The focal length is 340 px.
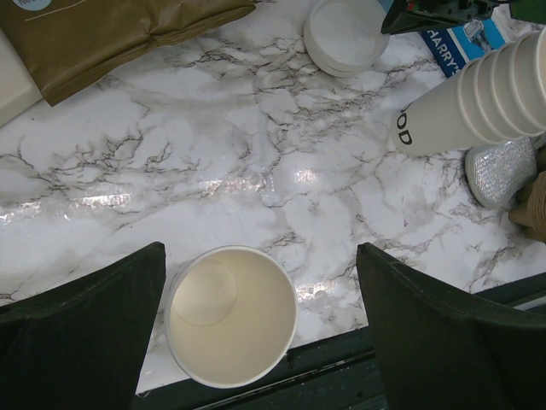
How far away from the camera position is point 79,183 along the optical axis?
28.3cm

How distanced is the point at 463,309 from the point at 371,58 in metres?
0.357

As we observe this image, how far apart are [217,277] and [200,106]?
168 mm

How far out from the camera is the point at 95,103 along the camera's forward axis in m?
0.293

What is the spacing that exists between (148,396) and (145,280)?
0.224 meters

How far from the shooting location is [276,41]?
0.369m

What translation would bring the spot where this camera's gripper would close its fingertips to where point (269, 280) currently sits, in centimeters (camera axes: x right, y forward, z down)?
(0.2, 10.3, 3.5)

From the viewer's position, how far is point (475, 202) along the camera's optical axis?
0.469 meters

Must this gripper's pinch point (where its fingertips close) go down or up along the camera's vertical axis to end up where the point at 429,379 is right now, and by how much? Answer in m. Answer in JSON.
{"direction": "down", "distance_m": 0.023}

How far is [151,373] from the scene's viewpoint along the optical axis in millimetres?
291

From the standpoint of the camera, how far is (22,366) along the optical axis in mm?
65

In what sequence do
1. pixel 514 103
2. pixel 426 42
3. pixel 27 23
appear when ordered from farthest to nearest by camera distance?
pixel 426 42, pixel 514 103, pixel 27 23

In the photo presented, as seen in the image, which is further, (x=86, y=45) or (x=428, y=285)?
(x=86, y=45)

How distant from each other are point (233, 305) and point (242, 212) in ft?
0.299

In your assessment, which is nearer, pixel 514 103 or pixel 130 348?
pixel 130 348

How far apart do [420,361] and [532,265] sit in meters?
0.553

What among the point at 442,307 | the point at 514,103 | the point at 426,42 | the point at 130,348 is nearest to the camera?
the point at 442,307

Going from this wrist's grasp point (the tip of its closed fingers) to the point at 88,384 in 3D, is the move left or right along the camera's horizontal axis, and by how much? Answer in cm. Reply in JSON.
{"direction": "left", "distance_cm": 4.3}

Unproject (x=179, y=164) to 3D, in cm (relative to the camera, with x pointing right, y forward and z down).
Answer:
(-9.1, 31.6, -4.2)

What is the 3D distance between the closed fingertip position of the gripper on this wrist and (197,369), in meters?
0.106

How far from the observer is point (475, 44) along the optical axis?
457mm

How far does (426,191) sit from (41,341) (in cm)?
44.4

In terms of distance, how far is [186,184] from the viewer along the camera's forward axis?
317 millimetres

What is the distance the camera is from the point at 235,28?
13.84 inches

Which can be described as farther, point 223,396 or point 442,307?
point 223,396

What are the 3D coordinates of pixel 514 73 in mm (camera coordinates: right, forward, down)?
(195, 268, -110)

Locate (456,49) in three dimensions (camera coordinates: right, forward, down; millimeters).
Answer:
(241, 439, -211)
